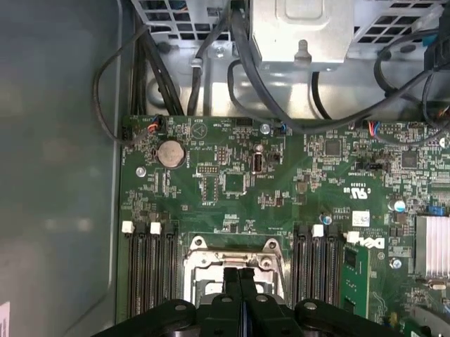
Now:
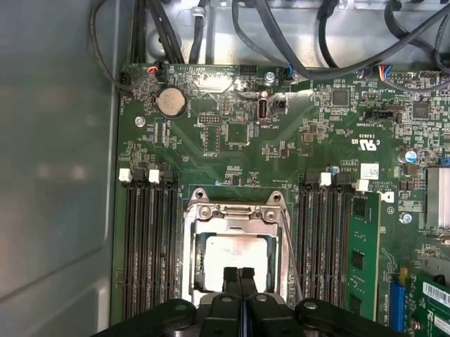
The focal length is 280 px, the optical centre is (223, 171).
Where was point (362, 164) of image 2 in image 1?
[354, 212]
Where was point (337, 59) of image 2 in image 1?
[330, 108]
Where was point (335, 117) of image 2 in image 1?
[328, 167]
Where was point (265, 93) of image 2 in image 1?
[260, 146]
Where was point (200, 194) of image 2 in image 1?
[199, 241]
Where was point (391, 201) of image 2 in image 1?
[382, 247]
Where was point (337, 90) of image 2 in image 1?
[329, 141]
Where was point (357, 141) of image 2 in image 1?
[349, 190]
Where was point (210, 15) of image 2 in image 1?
[208, 65]
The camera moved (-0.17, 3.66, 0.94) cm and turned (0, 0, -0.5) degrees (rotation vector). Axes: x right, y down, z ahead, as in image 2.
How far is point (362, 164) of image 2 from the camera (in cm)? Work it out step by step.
Same point in image 1: (354, 212)
Lens distortion: small
Without the rotation = (354, 212) rotated by (0, 0, 0.5) degrees = (354, 213)
Shift in y = 213 - 164 = 49 px
Pixels from centre = 213 - 171 = 42 px
Depth = (focal length * move down - pixels from centre * move ahead) / shift = (280 * 3.66 - 42 * 0.94) / 49 = (1024.8 - 39.48) / 49 = 985.32 / 49 = 20.1 cm
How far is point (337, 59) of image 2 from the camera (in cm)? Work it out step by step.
Same point in image 1: (330, 108)
Lens distortion: small
Without the rotation = (330, 108) rotated by (0, 0, 0.5) degrees = (331, 109)
Shift in y = 109 - 59 = 50 px
Pixels from centre = 109 - 171 = -62 px
Depth = (focal length * move down - pixels from centre * move ahead) / shift = (280 * 3.66 - (-62) * 0.94) / 50 = (1024.8 - (-58.28)) / 50 = 1083.08 / 50 = 21.7 cm
